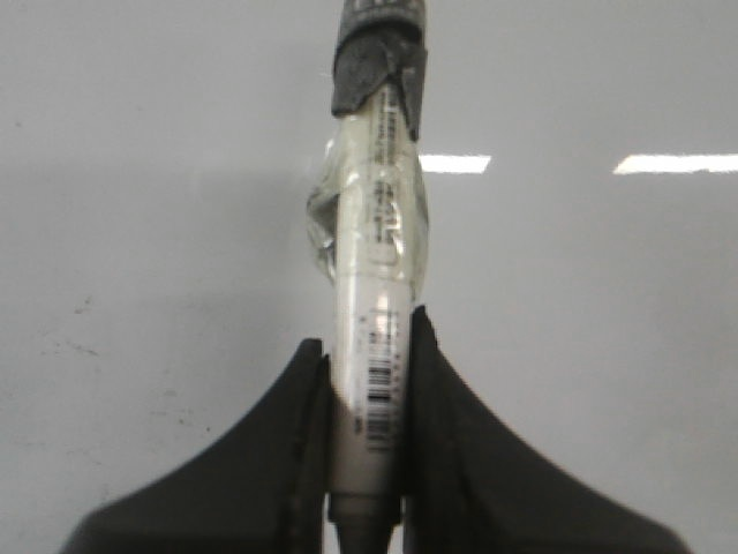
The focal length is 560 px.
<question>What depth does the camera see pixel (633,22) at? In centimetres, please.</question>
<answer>21.3 cm</answer>
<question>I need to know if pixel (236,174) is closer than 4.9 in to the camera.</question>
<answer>no</answer>
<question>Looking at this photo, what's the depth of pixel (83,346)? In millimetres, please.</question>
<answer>191 mm</answer>
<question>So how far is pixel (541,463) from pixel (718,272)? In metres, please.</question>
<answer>0.195 m</answer>
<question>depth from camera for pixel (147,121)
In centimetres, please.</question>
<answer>18.7 cm</answer>
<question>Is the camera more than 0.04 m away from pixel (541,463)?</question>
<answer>yes</answer>
